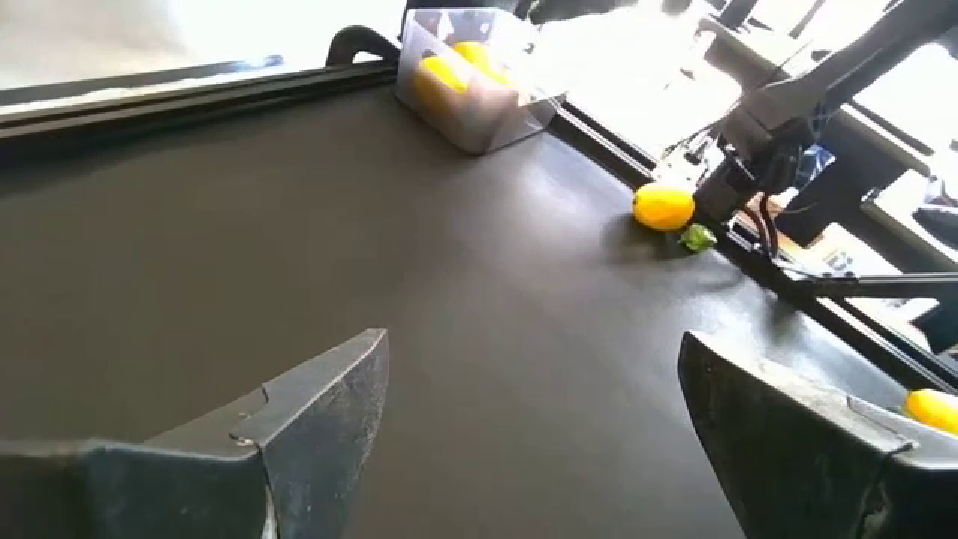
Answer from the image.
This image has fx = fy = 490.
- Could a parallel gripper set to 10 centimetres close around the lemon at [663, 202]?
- yes
